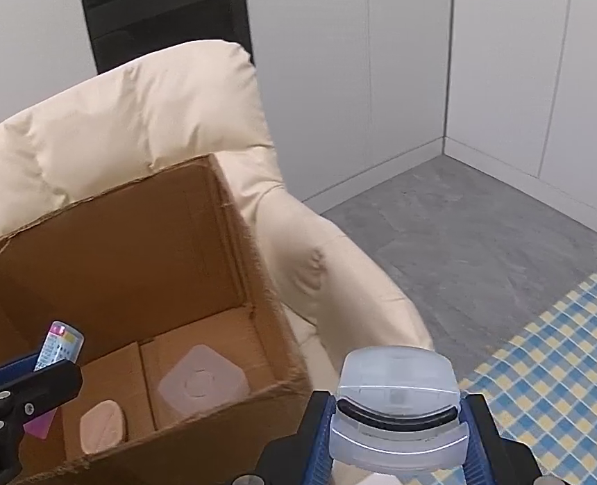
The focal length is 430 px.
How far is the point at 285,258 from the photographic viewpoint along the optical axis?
506mm

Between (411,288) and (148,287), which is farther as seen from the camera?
(411,288)

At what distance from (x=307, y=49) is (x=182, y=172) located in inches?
32.02

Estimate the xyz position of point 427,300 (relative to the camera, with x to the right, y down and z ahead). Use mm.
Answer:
(333, 149, 1066)

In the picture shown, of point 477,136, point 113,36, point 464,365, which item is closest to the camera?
point 113,36

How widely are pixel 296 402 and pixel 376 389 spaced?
127 mm

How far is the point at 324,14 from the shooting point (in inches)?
41.34

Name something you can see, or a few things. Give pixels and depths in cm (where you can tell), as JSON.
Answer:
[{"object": "clear plastic case", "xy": [396, 413]}, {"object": "box", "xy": [128, 302], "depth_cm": 48.1}, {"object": "tube", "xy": [62, 347], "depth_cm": 18.4}]

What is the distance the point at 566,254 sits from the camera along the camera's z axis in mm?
1100

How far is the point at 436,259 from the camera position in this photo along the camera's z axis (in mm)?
1173

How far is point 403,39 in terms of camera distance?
1241 millimetres

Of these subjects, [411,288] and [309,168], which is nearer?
[411,288]

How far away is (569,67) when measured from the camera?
1001 mm

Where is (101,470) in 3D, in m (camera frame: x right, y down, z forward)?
(-0.117, 0.119, 0.196)

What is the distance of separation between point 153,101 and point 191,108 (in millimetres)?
62

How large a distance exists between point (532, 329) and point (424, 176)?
1174 millimetres

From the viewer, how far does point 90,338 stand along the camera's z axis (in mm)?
485

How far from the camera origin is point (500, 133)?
1348mm
